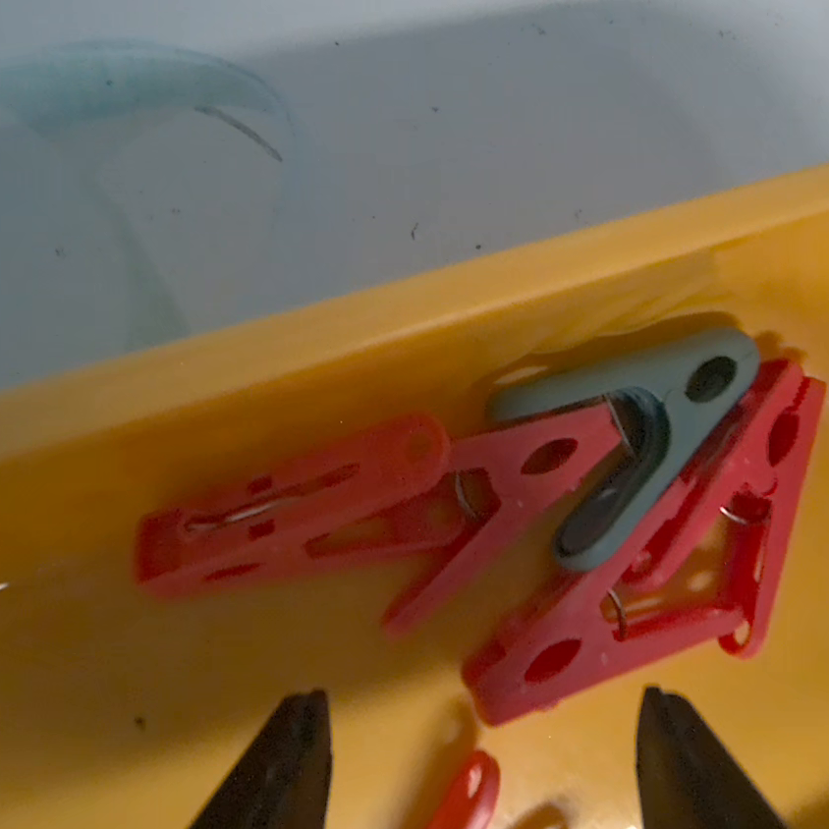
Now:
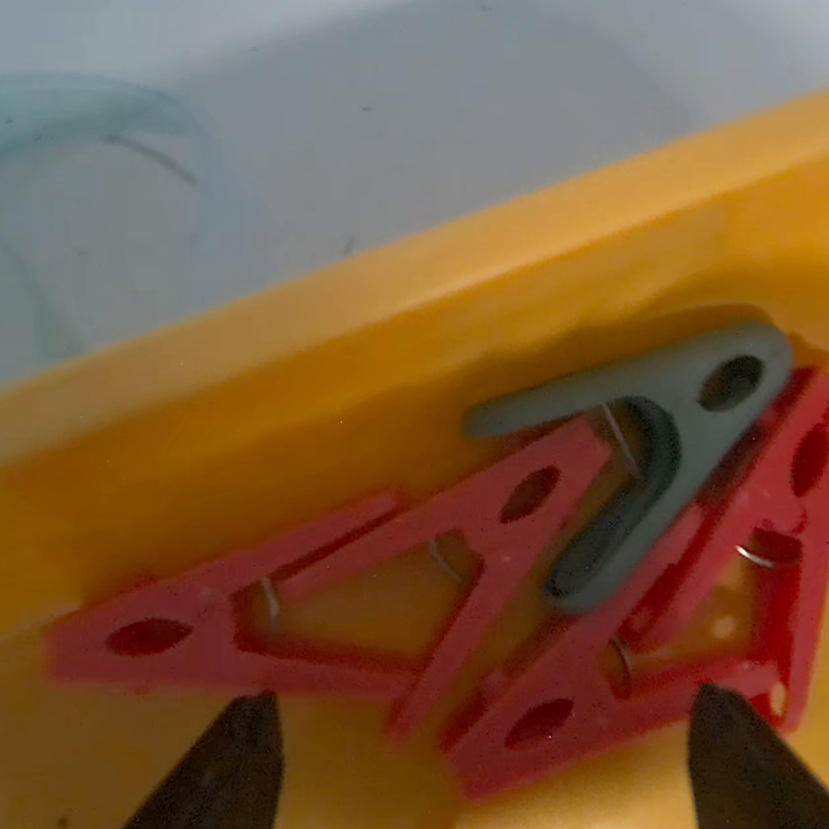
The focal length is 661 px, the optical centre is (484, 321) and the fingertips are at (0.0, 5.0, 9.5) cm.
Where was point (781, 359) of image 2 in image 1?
[751, 359]
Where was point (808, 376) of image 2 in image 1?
[783, 367]
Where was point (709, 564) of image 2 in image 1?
[702, 525]
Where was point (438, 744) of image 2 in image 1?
[467, 674]
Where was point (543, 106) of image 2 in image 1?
[584, 128]
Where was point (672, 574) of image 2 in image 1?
[671, 532]
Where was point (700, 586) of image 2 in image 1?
[687, 543]
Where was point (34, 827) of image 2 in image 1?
[116, 723]
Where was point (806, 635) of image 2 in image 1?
[769, 582]
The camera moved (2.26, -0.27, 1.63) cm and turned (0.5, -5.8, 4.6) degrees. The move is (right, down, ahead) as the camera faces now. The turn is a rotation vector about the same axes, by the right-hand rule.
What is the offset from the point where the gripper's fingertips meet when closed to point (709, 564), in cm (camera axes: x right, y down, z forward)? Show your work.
In image 1: (702, 525)
Lens distortion: small
With the camera's turn undone = (702, 525) rotated by (-0.5, 5.8, -4.6) degrees = (797, 518)
Disparity in x = 797 − 709 = 88 px
Pixels from centre = 797 − 484 = 313 px
Depth = (focal length × move right − pixels from centre × move ahead) / disparity = (661 × 2.26 − 313 × 1.63) / 88 = (1493.86 − 510.19) / 88 = 983.67 / 88 = 11.2 cm
Right of the camera ≈ 3.8 cm
Down from the camera ≈ 3.8 cm
Offset = (right, down, depth) − fingertips = (3.8, 3.8, 11.2) − (0.0, 5.0, 9.5) = (3.8, -1.2, 1.7) cm
Between the fingers? no
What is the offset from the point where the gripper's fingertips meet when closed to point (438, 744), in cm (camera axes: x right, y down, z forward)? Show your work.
In image 1: (467, 674)
Lens distortion: small
With the camera's turn undone = (467, 674) rotated by (-0.5, 5.8, -4.6) degrees = (563, 681)
Disparity in x = 563 − 438 = 125 px
Pixels from centre = 563 − 484 = 79 px
Depth = (focal length × move right − pixels from centre × move ahead) / disparity = (661 × 2.26 − 79 × 1.63) / 125 = (1493.86 − 128.77) / 125 = 1365.09 / 125 = 10.9 cm
Right of the camera ≈ -0.7 cm
Down from the camera ≈ 6.5 cm
Offset = (right, down, depth) − fingertips = (-0.7, 6.5, 10.9) − (0.0, 5.0, 9.5) = (-0.7, 1.5, 1.4) cm
Between the fingers? no
